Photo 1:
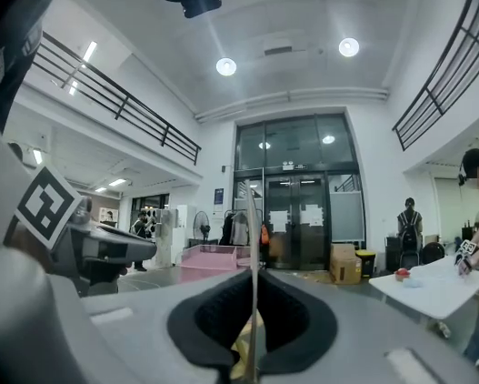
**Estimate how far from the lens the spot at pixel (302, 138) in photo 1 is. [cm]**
361

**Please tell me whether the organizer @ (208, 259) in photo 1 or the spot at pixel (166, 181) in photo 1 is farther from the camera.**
spot at pixel (166, 181) in photo 1

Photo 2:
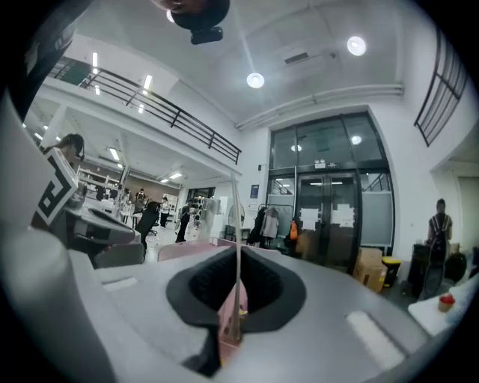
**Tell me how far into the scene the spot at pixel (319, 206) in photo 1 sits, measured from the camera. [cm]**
297

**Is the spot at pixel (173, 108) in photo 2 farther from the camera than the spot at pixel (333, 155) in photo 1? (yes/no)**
No

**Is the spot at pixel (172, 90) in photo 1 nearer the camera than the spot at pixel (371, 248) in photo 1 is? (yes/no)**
No

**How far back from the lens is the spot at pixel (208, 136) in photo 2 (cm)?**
337

